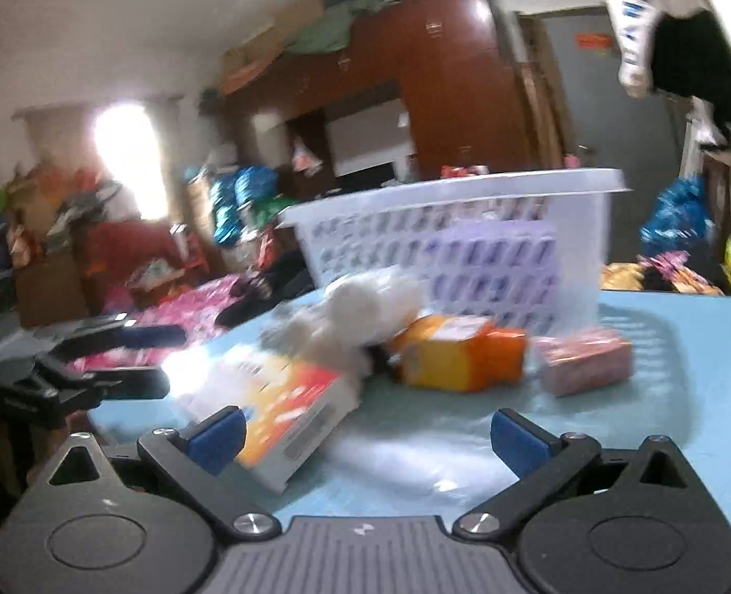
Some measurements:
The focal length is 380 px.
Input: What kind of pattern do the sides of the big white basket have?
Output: Rows of slanted slots
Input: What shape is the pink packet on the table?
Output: It is roughly a rectangular block.
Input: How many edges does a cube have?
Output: 12 edges
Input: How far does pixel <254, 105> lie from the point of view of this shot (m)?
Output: approximately 3.24 m
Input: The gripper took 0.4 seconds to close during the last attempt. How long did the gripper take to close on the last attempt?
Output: 0.4 seconds
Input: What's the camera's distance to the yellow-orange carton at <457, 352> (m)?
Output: approximately 0.24 m
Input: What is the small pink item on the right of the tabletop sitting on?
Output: It is sitting on the light blue table.
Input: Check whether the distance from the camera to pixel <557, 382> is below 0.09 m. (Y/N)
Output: N
